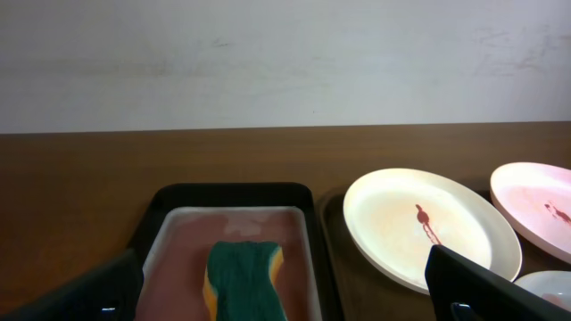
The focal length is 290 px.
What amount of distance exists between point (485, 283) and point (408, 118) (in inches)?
25.70

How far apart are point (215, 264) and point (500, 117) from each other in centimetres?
75.0

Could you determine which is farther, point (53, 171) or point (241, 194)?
point (53, 171)

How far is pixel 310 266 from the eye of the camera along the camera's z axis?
11.70 inches

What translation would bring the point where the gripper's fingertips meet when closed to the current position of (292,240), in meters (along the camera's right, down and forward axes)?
(0.007, 0.056, 0.234)

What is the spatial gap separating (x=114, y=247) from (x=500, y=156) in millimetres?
645

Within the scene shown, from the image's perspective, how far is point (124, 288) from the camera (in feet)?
0.28

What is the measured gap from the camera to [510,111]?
0.69 meters

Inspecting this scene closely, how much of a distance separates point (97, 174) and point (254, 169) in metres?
0.25

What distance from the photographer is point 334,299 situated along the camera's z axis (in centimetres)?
26.1

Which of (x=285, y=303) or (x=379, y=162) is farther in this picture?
(x=379, y=162)

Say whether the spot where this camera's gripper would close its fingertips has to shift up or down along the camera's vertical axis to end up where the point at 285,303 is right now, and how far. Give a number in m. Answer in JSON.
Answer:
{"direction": "down", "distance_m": 0.095}

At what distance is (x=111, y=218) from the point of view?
362mm

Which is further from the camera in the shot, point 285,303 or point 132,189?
point 132,189

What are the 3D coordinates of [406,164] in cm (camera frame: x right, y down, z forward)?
(20.9, 0.6, 50.4)

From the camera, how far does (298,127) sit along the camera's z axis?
0.64 m

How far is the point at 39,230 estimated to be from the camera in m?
0.34

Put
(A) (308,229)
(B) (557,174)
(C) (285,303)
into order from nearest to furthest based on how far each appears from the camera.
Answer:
(C) (285,303) → (A) (308,229) → (B) (557,174)

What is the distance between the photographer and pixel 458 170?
0.49 m

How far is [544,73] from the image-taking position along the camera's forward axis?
0.65 meters

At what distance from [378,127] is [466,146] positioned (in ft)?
0.58

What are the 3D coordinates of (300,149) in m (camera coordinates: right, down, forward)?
(0.026, -0.022, 0.545)

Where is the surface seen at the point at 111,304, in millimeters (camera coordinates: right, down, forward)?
(-49, 40, 80)

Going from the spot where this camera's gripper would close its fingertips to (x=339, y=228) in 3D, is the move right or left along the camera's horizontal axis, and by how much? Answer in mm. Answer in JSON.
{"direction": "right", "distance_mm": 66}

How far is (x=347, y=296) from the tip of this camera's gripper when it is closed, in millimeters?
211

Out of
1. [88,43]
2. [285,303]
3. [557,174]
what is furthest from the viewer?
[88,43]

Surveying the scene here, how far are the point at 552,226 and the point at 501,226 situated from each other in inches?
3.24
